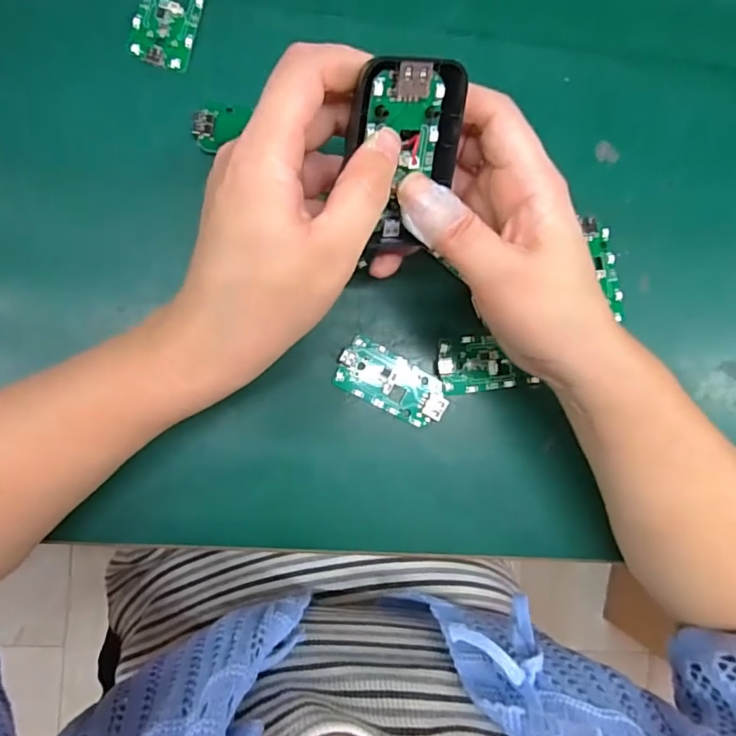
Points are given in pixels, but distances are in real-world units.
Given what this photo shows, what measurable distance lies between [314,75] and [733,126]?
0.29 m

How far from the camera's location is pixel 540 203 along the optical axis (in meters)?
0.21

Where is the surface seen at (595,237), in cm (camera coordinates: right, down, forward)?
(12.9, -7.5, 31.1)

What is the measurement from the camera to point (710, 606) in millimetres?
268

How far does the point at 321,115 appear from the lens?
7.94 inches

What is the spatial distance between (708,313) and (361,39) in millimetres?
256

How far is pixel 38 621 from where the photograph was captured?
100.0 cm

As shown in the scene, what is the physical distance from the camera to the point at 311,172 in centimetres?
21.7

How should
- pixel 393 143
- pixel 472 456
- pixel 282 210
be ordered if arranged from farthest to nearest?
pixel 472 456
pixel 393 143
pixel 282 210

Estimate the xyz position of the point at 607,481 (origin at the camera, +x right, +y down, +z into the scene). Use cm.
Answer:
(12.1, 5.8, 27.5)

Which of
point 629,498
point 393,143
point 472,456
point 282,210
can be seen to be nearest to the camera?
point 282,210

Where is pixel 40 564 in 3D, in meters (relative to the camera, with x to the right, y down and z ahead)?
(-0.667, 0.400, 1.004)

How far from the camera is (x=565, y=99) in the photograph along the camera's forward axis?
1.016 feet

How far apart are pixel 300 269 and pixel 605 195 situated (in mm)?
226

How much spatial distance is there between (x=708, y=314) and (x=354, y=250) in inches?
9.90

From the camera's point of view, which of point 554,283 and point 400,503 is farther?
point 400,503

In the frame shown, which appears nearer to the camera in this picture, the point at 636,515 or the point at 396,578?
the point at 636,515

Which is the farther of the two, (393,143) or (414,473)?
(414,473)

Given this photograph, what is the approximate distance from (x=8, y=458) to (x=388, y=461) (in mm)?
182

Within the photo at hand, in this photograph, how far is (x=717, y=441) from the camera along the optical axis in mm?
252

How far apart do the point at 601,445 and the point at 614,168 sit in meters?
0.17

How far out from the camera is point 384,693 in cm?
21.9

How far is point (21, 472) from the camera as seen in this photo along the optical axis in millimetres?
187
